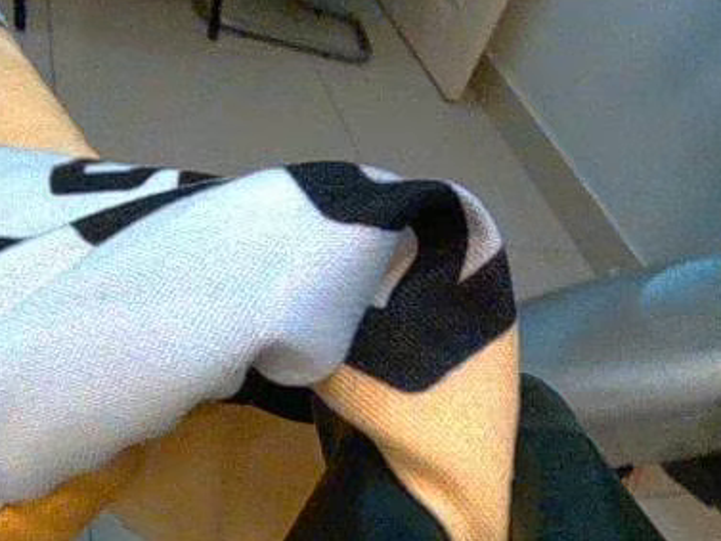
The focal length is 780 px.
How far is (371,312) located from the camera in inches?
2.82

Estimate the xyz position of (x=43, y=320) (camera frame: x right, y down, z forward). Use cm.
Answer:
(-3.1, 0.5, 7.6)

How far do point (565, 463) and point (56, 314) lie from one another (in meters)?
0.050

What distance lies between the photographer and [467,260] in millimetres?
74

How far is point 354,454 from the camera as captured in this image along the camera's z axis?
0.071 meters

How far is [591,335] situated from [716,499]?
0.279 ft

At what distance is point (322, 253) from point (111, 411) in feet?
0.084

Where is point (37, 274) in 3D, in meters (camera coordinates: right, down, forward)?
(-0.033, 0.001, 0.081)

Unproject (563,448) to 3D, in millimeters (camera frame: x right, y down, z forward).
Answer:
(19, 17, 72)

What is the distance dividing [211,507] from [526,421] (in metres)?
0.060

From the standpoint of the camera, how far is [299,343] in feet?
0.227

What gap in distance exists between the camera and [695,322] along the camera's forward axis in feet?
0.984

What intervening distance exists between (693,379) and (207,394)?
0.259 meters

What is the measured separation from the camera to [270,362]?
2.81 inches

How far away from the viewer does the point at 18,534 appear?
0.307 feet

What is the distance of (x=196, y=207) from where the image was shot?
7.6 cm

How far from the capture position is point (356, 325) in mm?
72
